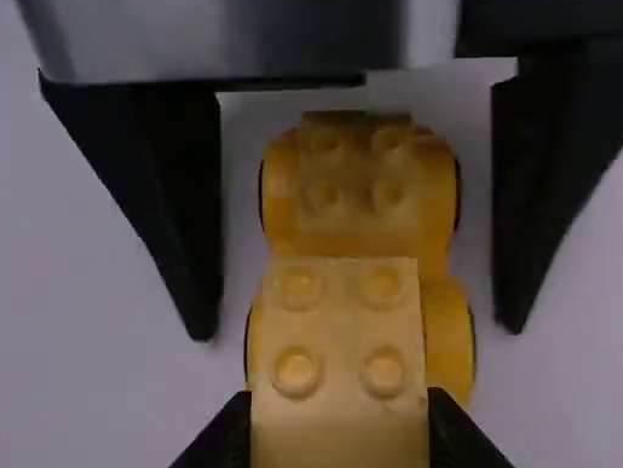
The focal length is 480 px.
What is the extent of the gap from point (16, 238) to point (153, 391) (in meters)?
0.079

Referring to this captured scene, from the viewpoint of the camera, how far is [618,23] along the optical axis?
0.304ft

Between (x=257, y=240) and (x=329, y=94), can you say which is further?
(x=329, y=94)

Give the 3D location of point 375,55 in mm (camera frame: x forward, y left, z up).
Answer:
(72, -10, 27)

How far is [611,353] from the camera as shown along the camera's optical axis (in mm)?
138

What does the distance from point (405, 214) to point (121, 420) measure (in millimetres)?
105

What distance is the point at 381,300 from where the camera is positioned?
0.093 meters

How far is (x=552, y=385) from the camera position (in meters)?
0.136

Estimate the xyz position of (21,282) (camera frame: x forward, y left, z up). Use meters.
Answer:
(0.168, 0.100, -0.017)

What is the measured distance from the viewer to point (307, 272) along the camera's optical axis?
0.098 metres

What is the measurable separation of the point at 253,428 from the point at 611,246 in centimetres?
13.3

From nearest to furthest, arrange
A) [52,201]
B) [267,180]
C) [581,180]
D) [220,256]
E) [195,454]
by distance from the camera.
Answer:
[195,454]
[581,180]
[267,180]
[220,256]
[52,201]

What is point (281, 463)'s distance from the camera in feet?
0.283

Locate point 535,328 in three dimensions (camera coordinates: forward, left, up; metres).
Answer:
(0.143, -0.070, -0.030)

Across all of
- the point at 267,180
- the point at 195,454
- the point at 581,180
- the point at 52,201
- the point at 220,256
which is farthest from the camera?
the point at 52,201

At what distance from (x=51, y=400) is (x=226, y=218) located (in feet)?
0.259

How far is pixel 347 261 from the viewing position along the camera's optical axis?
99 mm

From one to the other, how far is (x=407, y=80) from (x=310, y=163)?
3.24 inches

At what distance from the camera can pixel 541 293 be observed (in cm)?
14.8

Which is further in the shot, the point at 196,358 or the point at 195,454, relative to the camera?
the point at 196,358

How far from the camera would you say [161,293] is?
0.528 feet

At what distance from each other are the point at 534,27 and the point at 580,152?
1.21 inches

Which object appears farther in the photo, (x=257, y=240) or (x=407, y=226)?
(x=257, y=240)
